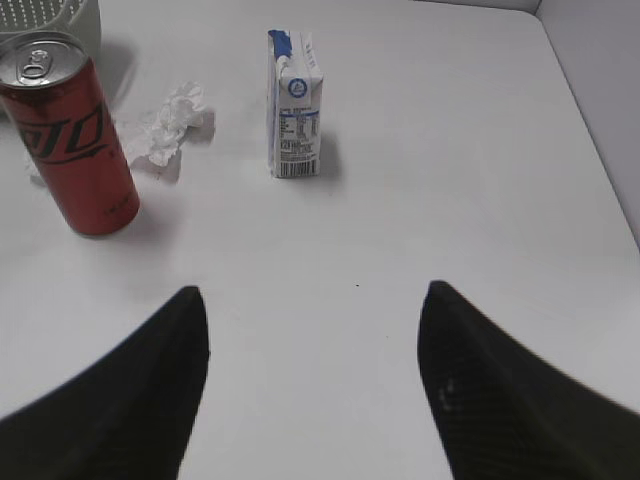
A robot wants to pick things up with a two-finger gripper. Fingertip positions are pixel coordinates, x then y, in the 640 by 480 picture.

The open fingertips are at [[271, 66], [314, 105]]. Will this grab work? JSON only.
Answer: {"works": false, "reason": "too_narrow"}

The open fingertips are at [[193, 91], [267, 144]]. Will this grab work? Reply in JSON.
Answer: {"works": false, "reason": "misses"}

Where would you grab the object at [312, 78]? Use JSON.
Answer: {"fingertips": [[255, 88], [328, 83]]}

